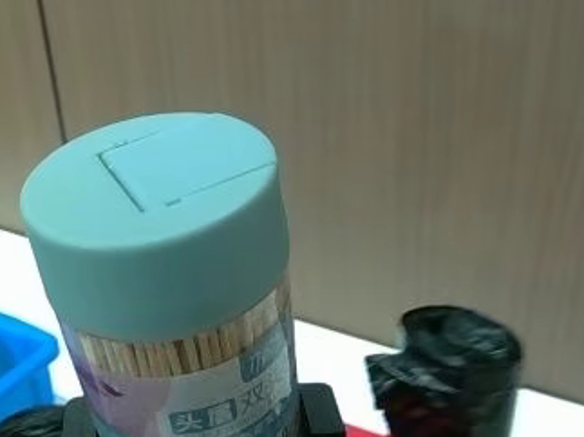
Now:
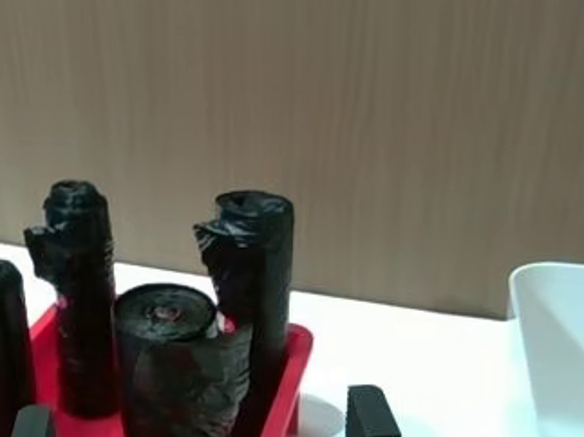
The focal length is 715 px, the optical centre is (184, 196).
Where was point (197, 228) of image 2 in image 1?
[371, 362]
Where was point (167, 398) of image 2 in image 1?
out of view
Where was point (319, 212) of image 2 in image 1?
[546, 289]
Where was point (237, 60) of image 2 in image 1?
[443, 83]
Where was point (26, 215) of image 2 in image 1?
hidden
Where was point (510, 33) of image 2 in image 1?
out of view
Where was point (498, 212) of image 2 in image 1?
out of view
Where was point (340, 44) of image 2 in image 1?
out of view
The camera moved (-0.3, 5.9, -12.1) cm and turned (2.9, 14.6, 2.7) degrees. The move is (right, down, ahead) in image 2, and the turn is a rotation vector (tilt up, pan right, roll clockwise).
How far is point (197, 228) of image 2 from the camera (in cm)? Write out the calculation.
Same point in image 1: (371, 362)
Lens distortion: small
Without the rotation = (371, 362) rotated by (-2.9, -14.6, -2.7) degrees = (194, 390)
Disparity in y = 390 - 228 = 162 px
Pixels from centre = 390 - 196 = 194 px
Depth = (focal length * move down - pixels from centre * move ahead) / disparity = (715 * 5.9 - 194 * (-12.1)) / 162 = (4218.5 - (-2347.4)) / 162 = 6565.9 / 162 = 40.5 cm
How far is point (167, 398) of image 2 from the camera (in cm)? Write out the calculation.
Same point in image 1: out of view, so can't triangulate
Depth ≈ 29.4 cm
